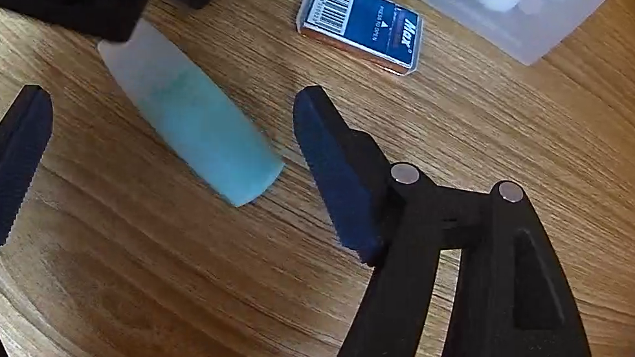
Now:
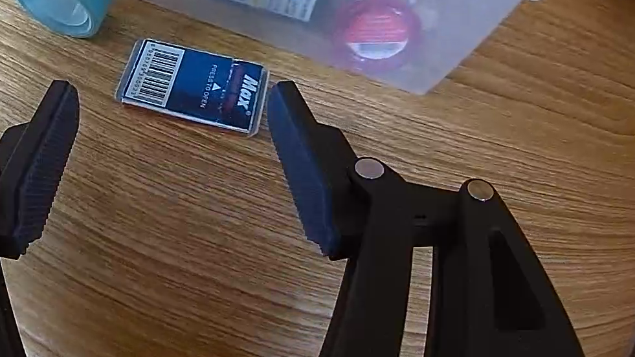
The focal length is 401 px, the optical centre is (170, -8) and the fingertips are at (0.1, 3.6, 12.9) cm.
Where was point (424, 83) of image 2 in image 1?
[530, 57]
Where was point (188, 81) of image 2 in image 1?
[360, 16]
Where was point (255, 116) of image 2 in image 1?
[415, 55]
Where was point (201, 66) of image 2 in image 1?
[371, 6]
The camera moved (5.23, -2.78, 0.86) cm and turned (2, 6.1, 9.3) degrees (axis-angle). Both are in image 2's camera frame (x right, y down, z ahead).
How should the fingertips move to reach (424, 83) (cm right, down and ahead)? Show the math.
In image 1: (530, 57)
Lens distortion: too large to triangulate
Depth ≈ 12.8 cm
Right of the camera ≈ 9.7 cm
Down from the camera ≈ 3.5 cm
Offset = (right, down, depth) - fingertips = (9.7, 3.5, 12.8) - (0.1, 3.6, 12.9) = (9.6, -0.1, -0.1) cm
Between the fingers? no
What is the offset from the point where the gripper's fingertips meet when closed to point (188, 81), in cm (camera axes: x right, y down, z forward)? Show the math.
In image 1: (360, 16)
Lens distortion: too large to triangulate
Depth ≈ 13.9 cm
Right of the camera = (x - centre x) · depth / focal length = (188 - 170) · 13.9 / 401 = 0.6 cm
Down from the camera = (y - centre y) · depth / focal length = (81 - (-8)) · 13.9 / 401 = 3.1 cm
Offset = (right, down, depth) - fingertips = (0.6, 3.1, 13.9) - (0.1, 3.6, 12.9) = (0.5, -0.5, 1.0) cm
Between the fingers? maybe
